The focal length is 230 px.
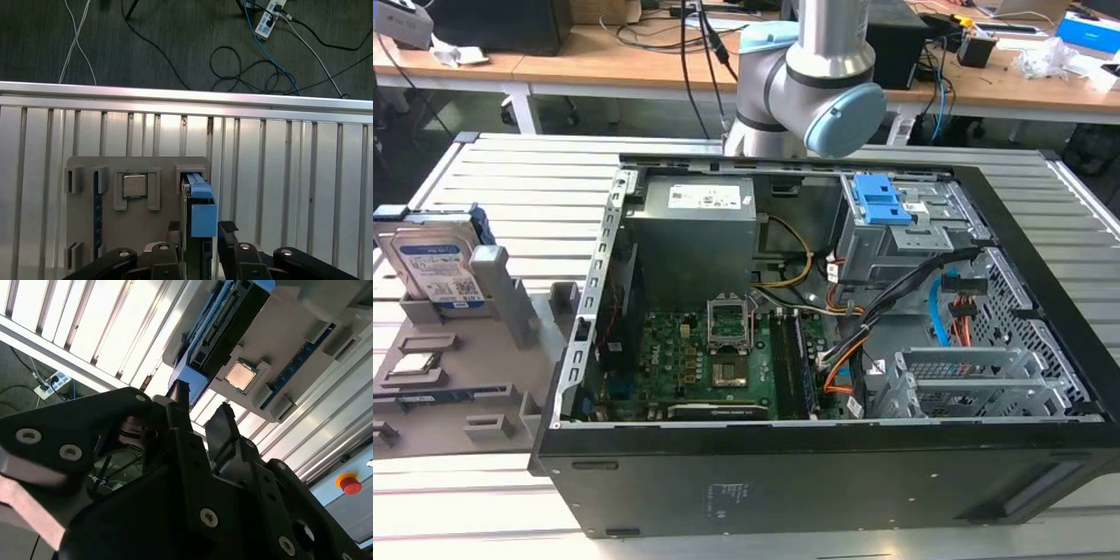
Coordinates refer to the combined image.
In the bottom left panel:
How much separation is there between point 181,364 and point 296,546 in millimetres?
152

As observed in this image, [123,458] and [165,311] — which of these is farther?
[123,458]

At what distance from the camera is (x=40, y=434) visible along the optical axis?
0.224 ft

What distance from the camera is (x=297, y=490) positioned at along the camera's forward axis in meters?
0.105

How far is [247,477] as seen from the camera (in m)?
0.096

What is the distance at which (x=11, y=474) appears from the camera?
0.204ft

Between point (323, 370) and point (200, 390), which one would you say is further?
point (323, 370)

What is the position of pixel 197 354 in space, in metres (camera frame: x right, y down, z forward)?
(0.009, -0.047, 0.171)

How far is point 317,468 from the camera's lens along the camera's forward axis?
43.2 cm

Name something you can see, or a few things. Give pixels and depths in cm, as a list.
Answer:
- disk (227, 320): 15.8 cm

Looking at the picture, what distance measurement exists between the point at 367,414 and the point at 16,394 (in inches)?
62.37

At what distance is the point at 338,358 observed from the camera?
0.292 meters

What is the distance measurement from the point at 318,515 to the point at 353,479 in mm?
373

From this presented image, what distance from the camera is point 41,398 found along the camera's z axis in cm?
129.2

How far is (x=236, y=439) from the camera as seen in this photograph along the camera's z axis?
0.125 meters

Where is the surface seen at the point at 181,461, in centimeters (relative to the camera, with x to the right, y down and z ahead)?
(-0.2, 1.4, 7.9)

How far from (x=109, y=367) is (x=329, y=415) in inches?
13.93

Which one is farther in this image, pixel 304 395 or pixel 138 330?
pixel 304 395
